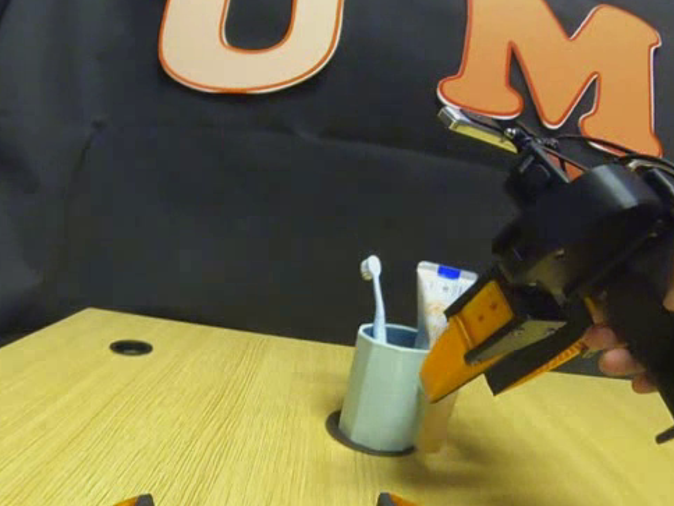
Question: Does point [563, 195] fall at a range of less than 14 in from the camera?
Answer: yep

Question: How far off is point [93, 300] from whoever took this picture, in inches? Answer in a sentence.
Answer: Point [93, 300] lies at roughly 25.3 in from the camera.

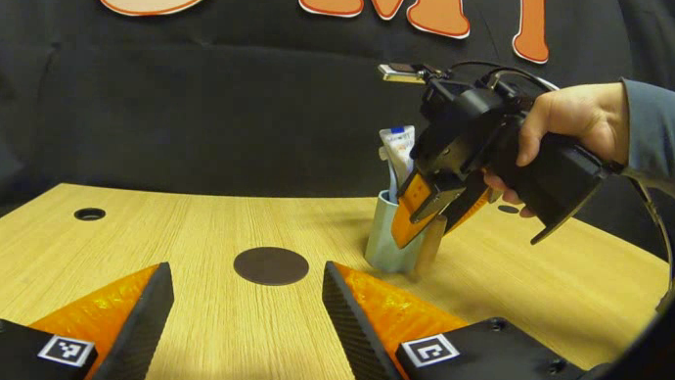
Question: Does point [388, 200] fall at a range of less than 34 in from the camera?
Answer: yep

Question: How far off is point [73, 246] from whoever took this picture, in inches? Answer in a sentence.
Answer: Point [73, 246] lies at roughly 12.0 in from the camera.

